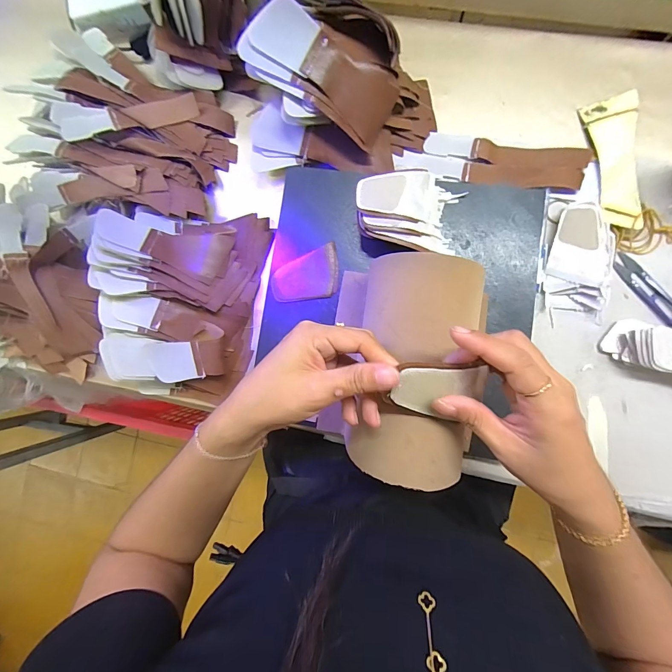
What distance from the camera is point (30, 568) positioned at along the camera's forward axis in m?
1.374

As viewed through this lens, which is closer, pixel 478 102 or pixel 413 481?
pixel 413 481

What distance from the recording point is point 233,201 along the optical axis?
0.449 metres

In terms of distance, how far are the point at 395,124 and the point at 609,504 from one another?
0.424 meters

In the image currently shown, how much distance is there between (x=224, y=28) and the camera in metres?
0.374

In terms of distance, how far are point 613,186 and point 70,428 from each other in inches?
60.35

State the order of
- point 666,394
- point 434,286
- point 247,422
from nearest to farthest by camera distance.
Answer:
point 247,422 < point 434,286 < point 666,394

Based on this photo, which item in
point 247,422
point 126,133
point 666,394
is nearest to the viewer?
point 247,422

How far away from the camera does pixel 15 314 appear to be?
421 mm

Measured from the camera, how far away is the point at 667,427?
0.374 meters

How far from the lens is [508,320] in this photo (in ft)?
1.231

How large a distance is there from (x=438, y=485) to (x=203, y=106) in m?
0.499

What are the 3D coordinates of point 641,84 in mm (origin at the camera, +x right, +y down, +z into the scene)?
(344, -284, 382)

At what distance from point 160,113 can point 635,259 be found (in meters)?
0.588

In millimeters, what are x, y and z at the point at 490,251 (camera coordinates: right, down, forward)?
(173, -95, 380)

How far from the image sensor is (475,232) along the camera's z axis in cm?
38.3

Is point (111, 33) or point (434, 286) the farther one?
point (111, 33)

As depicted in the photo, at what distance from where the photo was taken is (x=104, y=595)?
0.785ft

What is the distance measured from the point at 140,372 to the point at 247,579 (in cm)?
27.7

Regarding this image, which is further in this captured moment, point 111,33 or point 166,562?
point 111,33

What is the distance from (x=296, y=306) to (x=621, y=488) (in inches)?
16.56

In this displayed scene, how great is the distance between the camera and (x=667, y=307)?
14.69 inches

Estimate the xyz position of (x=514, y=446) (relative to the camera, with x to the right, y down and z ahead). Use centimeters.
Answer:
(11.6, 7.2, 22.0)
